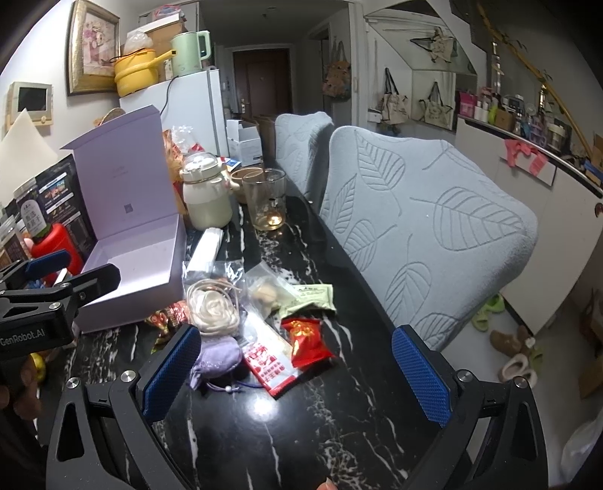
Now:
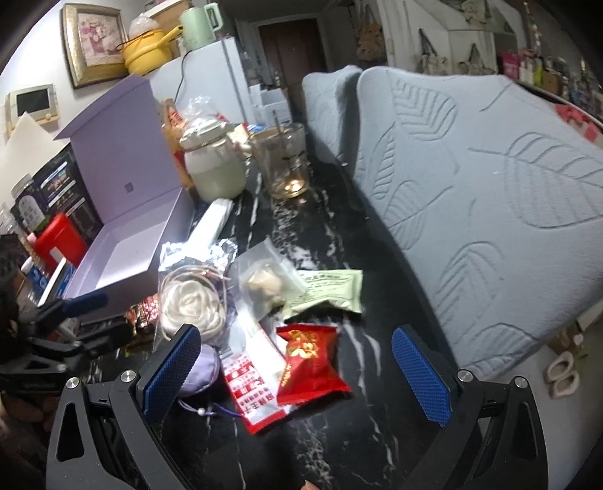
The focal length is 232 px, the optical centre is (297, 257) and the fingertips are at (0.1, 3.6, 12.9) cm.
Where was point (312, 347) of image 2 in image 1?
[310, 329]
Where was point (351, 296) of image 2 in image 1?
[327, 300]
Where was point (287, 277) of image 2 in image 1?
[283, 289]
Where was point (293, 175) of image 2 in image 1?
[274, 212]
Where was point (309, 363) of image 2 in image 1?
[309, 339]
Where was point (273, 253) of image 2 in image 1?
[269, 272]
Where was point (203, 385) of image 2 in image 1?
[233, 364]
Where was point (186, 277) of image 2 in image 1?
[206, 287]
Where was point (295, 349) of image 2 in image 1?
[298, 331]
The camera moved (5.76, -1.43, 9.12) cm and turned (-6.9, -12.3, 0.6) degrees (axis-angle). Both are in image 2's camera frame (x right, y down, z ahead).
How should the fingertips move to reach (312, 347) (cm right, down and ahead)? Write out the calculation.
In image 1: (310, 329)
Lens distortion: small
Corrected for the turn = (310, 329) rotated by (6.9, 12.3, -0.6) degrees = (361, 301)
Disparity in x = 361 - 312 = 49 px
Pixels from centre = 361 - 297 = 64 px
Depth = (focal length * move right - pixels from centre * move ahead) / disparity = (232 * 5.76 - 64 * 9.12) / 49 = (1336.32 - 583.68) / 49 = 752.64 / 49 = 15.4 cm
Right of the camera ≈ 1.1 cm
Down from the camera ≈ 6.4 cm
Offset = (right, down, depth) - fingertips = (1.1, 6.4, 15.4) - (0.1, 3.6, 12.9) = (1.0, 2.8, 2.5) cm
Between the fingers? no
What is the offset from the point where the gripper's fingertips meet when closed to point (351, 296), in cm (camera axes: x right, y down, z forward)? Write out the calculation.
In image 1: (327, 300)
Lens distortion: small
Corrected for the turn = (327, 300) rotated by (6.9, 12.3, -0.6) degrees = (379, 272)
Disparity in x = 379 - 351 = 28 px
Pixels from centre = 379 - 297 = 82 px
Depth = (focal length * move right - pixels from centre * move ahead) / disparity = (232 * 5.76 - 82 * 9.12) / 28 = (1336.32 - 747.84) / 28 = 588.48 / 28 = 21.0 cm
Right of the camera ≈ 5.1 cm
Down from the camera ≈ 3.6 cm
Offset = (right, down, depth) - fingertips = (5.1, 3.6, 21.0) - (0.1, 3.6, 12.9) = (5.0, 0.0, 8.1) cm
Between the fingers? no
